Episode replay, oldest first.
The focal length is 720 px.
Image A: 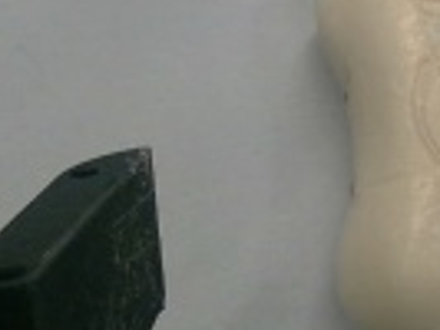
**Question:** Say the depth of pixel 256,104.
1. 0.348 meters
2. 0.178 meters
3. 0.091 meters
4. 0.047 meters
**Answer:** 2

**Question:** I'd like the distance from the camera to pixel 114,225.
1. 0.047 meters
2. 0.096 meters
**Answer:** 2

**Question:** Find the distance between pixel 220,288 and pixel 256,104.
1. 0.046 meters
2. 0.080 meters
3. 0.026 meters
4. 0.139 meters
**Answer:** 1

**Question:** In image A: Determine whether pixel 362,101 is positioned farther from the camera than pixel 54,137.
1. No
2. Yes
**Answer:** 1

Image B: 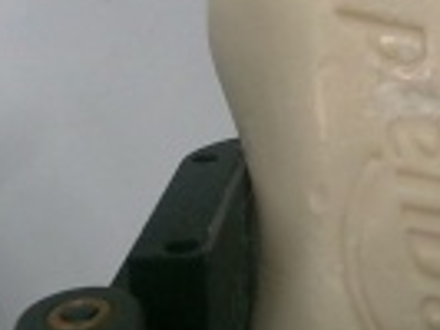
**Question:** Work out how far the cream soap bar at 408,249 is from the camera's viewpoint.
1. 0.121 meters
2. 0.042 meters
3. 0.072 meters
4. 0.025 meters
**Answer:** 3

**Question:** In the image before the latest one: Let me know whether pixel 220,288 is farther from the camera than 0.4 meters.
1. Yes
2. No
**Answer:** 2

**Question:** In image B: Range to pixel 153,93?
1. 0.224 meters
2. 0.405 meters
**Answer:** 1

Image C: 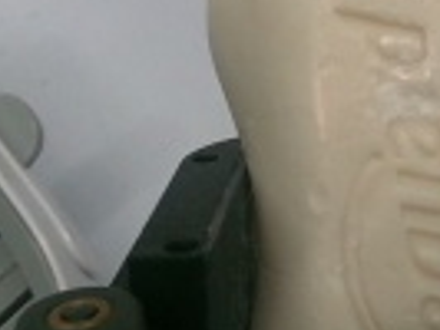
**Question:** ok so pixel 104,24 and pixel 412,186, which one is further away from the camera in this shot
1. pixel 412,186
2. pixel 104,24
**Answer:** 2

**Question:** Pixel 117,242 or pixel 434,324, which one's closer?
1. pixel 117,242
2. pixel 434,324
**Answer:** 2

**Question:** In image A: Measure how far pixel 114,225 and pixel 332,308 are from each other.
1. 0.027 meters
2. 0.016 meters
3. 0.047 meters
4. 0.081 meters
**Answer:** 4

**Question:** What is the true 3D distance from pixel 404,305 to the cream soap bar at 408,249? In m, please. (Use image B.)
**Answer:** 0.006 meters

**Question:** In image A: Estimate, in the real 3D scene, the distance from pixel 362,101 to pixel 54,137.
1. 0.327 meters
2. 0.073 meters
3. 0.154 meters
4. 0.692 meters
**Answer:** 2

